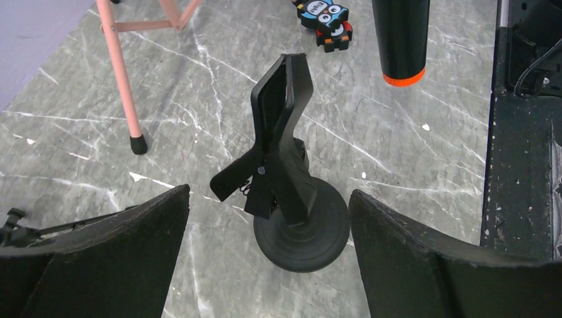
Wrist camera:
[INFO] remaining end effector advance to the round-base stand at pixel column 301, row 248 (inches): 1.6
[INFO] Euclidean distance to the clip stand at pixel column 297, row 205 from fingertips (inches): 0.8
[INFO] the round-base stand at pixel column 301, row 248 side relative to gripper (left/right): right
